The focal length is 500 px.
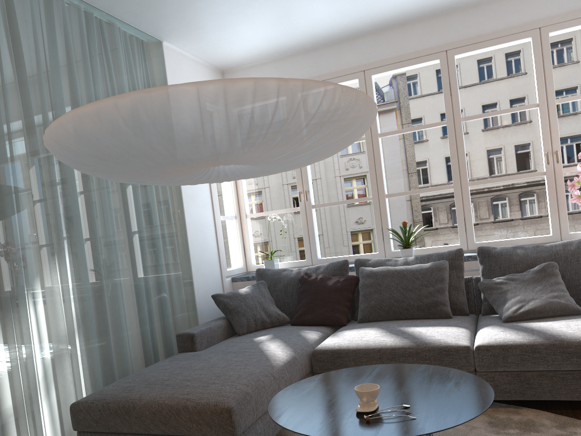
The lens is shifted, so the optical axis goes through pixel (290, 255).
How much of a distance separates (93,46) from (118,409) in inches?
91.0

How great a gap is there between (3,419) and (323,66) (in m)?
3.65

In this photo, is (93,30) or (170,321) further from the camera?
(170,321)

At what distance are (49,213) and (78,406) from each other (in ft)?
3.54

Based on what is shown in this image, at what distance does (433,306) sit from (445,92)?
1.85 meters

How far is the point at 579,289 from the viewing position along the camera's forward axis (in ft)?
10.6

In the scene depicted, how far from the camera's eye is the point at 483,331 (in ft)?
9.79

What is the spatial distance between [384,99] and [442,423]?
60.9 m

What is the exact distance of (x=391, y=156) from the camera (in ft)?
194

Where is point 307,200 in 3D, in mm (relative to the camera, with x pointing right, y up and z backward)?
(159, 510, -4602)

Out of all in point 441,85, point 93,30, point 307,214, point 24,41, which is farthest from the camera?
point 441,85

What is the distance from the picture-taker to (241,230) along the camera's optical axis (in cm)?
492

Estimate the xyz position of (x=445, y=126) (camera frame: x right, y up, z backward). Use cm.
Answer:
(1749, 1451, -5654)

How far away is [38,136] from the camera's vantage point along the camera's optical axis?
2806 millimetres

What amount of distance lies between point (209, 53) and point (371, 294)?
2.52m

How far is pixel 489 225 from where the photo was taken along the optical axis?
5474 cm

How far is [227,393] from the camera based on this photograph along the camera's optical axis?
237 centimetres

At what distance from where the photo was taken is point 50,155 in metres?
2.87

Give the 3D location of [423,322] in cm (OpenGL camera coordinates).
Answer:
(89, -45, -334)

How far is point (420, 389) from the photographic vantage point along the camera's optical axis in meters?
1.93

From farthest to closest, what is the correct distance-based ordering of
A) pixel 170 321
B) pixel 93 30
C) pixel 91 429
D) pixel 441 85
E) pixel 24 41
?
pixel 441 85, pixel 170 321, pixel 93 30, pixel 24 41, pixel 91 429

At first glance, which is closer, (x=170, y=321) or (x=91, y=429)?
(x=91, y=429)
